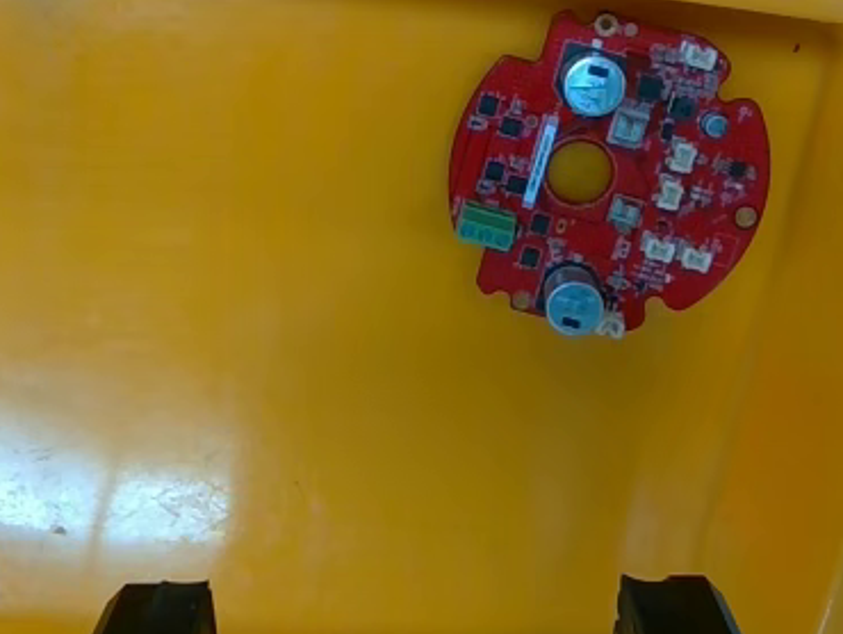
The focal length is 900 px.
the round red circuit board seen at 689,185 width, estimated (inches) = 3.6
